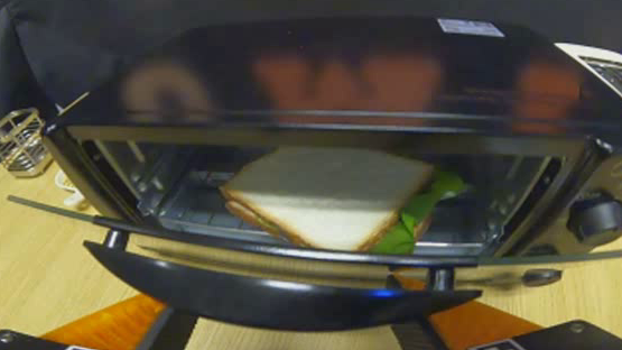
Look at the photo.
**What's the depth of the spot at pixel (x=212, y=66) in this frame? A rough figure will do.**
244 millimeters

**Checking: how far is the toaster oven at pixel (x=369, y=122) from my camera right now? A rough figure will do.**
165 millimeters

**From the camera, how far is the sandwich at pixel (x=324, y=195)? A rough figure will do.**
258 millimeters

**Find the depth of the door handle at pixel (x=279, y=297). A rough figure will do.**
92 millimeters

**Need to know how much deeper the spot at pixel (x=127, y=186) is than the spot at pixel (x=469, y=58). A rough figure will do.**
39 millimeters

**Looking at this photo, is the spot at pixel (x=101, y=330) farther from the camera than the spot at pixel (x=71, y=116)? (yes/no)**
no

